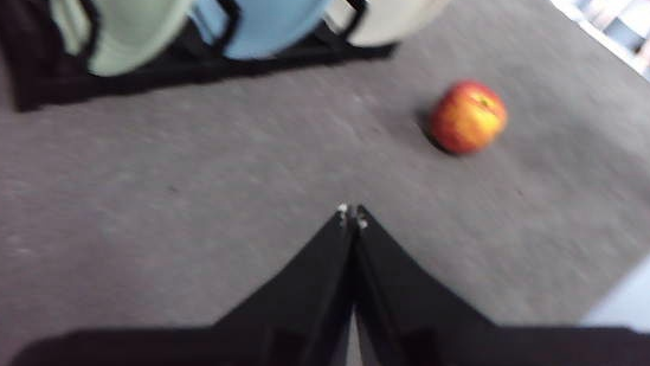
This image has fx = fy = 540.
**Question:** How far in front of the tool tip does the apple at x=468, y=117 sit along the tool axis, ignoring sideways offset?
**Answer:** 38.5 cm.

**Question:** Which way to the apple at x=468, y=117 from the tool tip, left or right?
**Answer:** Right.

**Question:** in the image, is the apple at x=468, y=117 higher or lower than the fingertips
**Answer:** Higher.

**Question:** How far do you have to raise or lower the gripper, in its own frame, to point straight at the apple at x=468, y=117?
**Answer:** 11.7 cm down.

